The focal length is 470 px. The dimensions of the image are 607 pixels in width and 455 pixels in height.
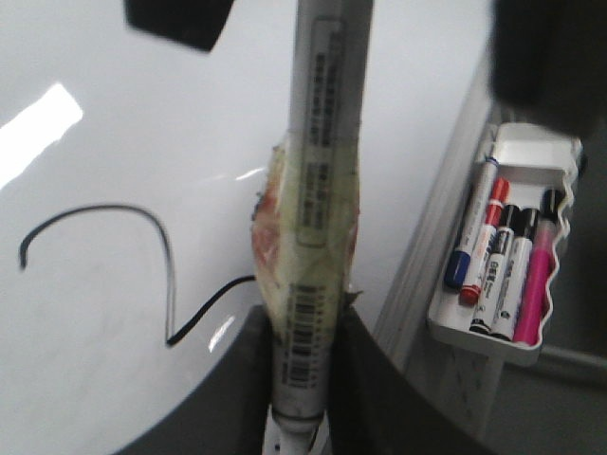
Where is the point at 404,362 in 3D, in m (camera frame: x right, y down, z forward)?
(0.045, 0.069, 0.211)

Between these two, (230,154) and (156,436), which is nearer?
(156,436)

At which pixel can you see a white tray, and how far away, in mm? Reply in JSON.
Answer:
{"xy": [473, 342], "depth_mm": 359}

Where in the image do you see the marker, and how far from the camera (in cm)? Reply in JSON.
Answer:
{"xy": [323, 190], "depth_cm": 8.6}

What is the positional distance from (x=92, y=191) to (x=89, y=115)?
3.7 cm

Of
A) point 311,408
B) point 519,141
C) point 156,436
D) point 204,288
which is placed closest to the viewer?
point 156,436

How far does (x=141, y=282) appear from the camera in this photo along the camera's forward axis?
7.04 inches

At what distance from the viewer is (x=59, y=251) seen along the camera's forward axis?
0.564ft

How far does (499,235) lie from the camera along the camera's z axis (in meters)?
0.419

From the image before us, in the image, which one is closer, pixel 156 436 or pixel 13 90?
pixel 156 436

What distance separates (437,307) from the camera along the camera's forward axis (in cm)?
39.8

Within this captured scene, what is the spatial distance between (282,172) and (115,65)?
0.162 metres

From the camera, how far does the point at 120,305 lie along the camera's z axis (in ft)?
0.566

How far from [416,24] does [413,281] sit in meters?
0.201

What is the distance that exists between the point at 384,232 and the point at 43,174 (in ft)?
0.512

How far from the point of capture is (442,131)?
296 mm

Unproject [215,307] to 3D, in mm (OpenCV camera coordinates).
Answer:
(-35, 39, 186)

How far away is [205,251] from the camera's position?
19.5 centimetres

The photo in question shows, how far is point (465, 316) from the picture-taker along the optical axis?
15.06 inches
